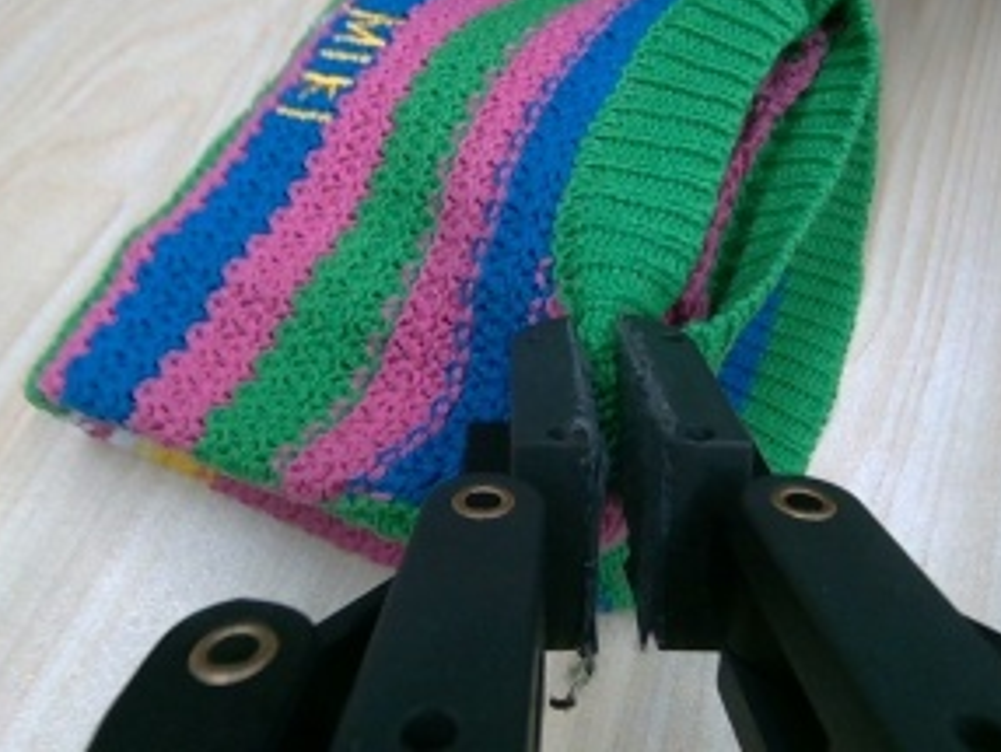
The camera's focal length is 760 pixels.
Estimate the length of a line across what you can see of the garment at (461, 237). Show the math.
Physical size ≈ 13.2 cm
Edges: (131, 237), (862, 237)
Apparent size = 862 - 131 = 731 px
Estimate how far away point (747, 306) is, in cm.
10.6
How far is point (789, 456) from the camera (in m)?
0.129
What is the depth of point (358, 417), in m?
0.106
